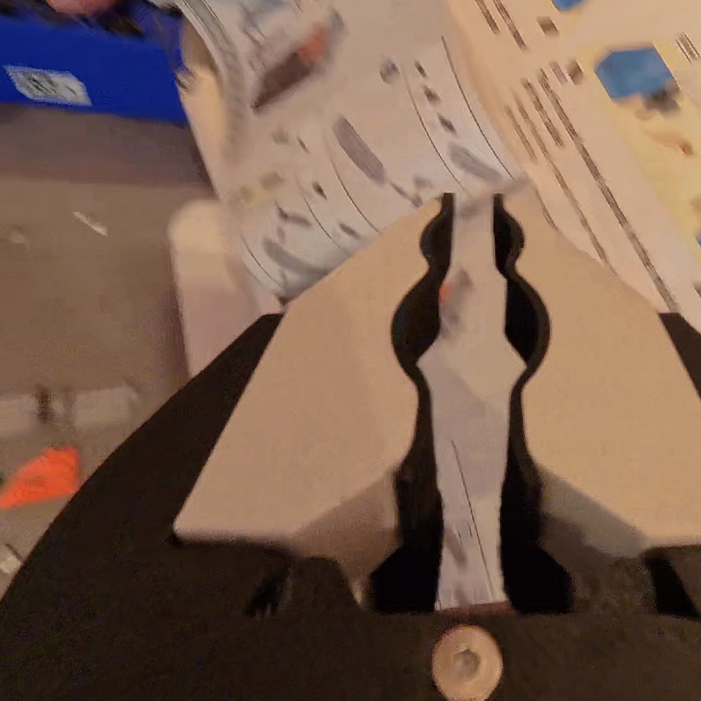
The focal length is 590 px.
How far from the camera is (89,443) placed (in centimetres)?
42.7

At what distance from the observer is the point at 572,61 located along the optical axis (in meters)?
0.218

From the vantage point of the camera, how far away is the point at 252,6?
0.813ft

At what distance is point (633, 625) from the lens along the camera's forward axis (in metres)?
0.053

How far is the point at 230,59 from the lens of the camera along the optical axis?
264 mm

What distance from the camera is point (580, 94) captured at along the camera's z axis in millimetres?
217

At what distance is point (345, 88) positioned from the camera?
0.230m

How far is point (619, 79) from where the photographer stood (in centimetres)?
20.8
